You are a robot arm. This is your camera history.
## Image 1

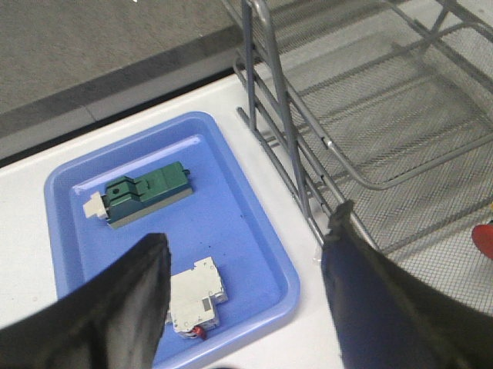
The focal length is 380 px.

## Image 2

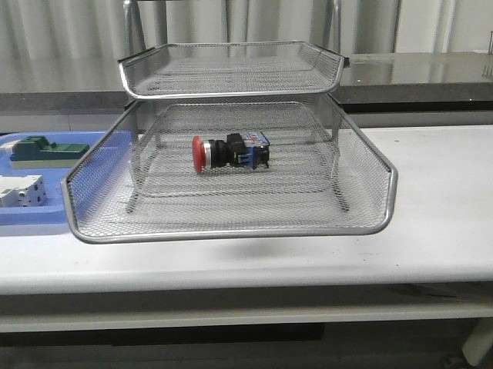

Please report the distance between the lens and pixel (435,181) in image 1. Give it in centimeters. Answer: 47.5cm
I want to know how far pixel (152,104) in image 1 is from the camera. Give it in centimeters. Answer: 64.3cm
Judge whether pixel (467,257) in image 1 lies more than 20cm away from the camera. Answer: yes
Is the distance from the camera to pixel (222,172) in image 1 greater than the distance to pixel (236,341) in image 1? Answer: yes
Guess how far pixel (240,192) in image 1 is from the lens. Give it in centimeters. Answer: 49.6cm
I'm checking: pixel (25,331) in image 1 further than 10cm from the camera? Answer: no
